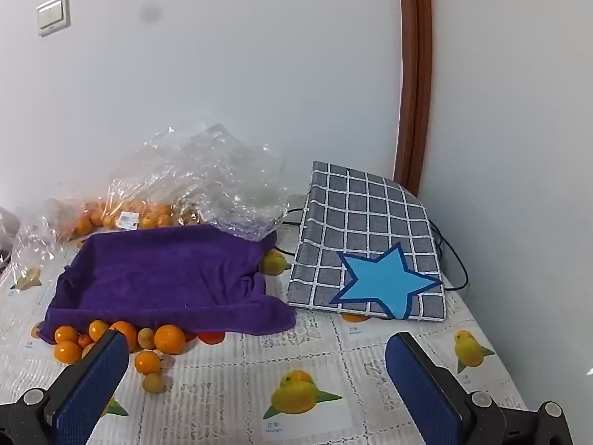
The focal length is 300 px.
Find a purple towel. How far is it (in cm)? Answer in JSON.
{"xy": [193, 278], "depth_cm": 47.8}
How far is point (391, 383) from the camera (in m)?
0.307
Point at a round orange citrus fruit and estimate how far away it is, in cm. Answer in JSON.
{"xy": [168, 338], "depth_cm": 35.8}
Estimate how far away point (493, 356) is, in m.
0.308
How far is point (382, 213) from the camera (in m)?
0.517
